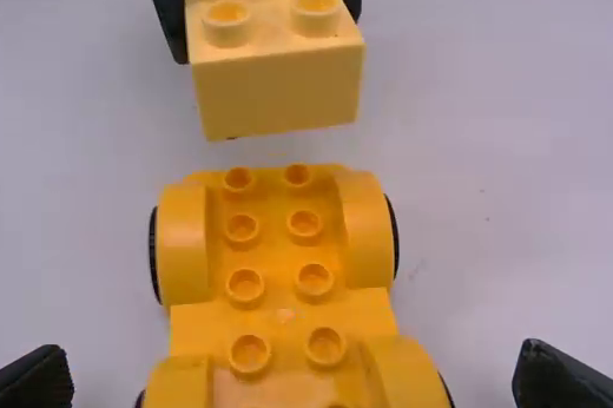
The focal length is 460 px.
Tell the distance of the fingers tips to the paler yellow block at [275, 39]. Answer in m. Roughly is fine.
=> My estimate: 0.07 m.
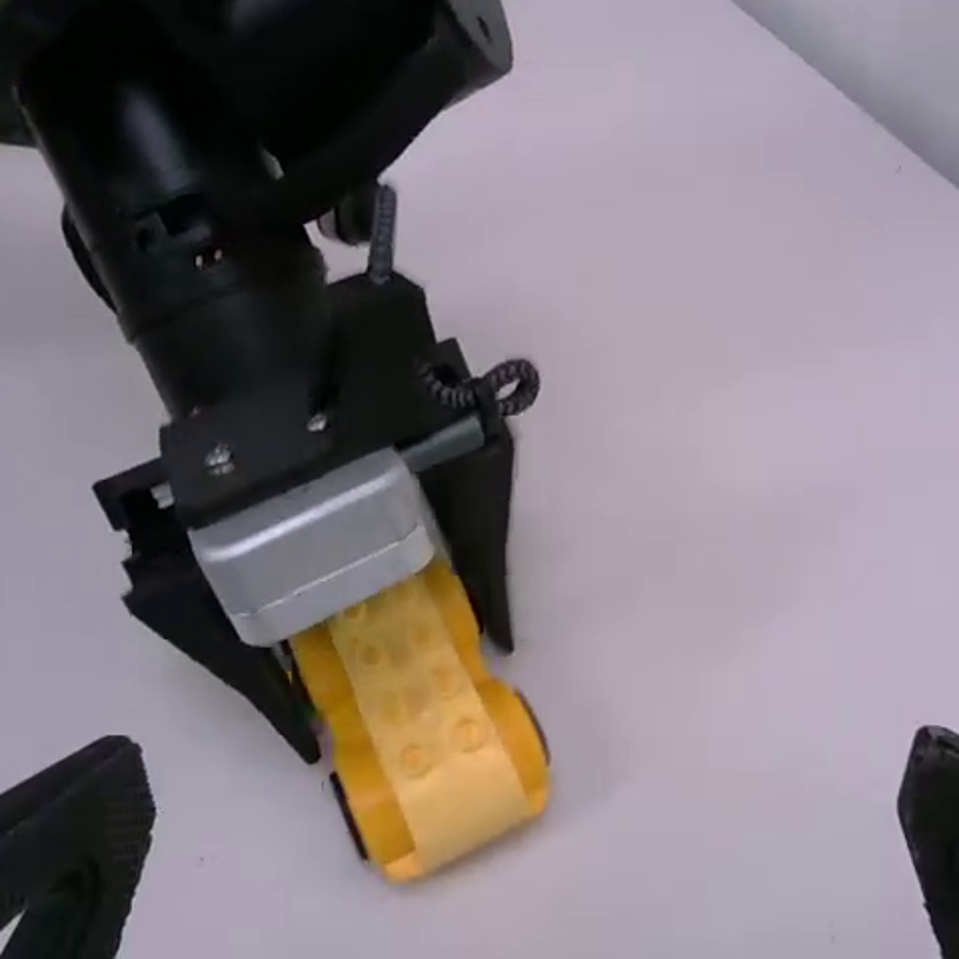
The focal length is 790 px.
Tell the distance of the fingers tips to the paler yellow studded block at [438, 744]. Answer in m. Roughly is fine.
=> My estimate: 0.12 m.
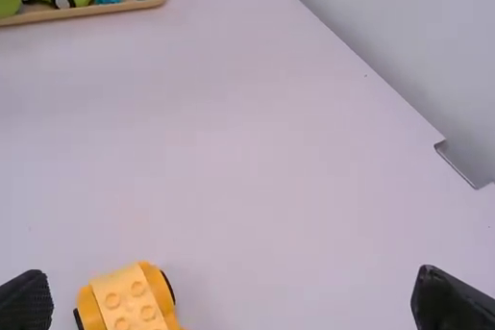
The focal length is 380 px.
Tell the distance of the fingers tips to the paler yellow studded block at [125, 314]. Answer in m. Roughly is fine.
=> My estimate: 0.16 m.
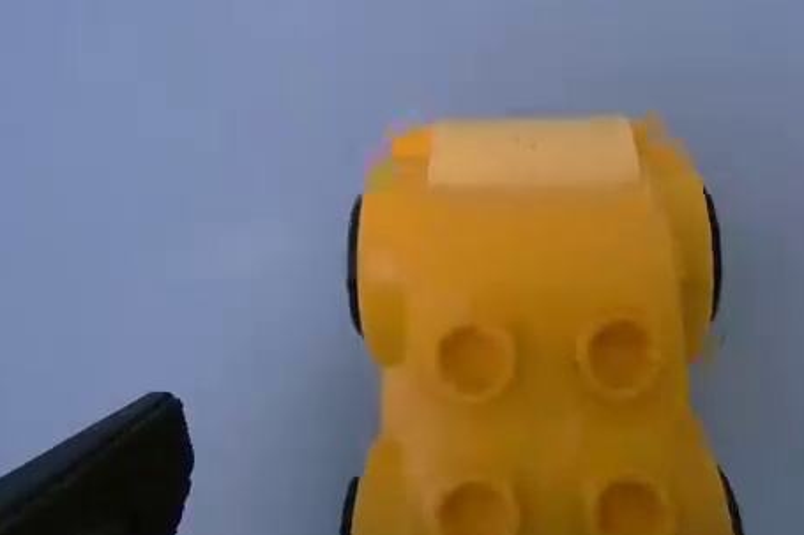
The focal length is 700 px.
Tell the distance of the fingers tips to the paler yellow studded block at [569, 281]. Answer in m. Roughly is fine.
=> My estimate: 0.03 m.
